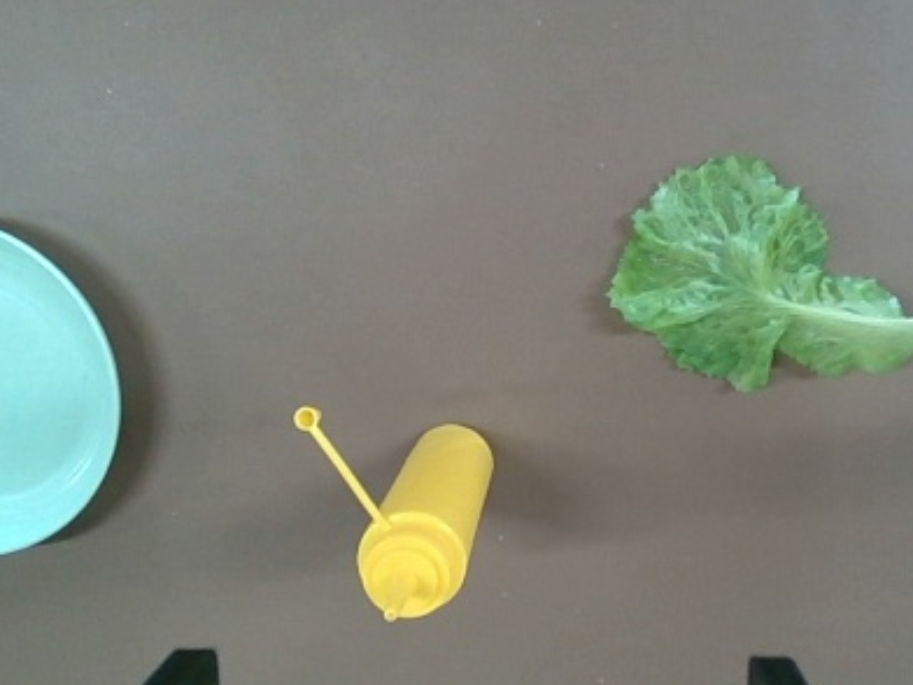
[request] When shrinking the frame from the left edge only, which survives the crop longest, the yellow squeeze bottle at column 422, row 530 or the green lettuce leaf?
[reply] The green lettuce leaf.
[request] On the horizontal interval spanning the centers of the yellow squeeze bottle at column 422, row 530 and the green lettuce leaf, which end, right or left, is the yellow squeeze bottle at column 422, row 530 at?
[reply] Left.
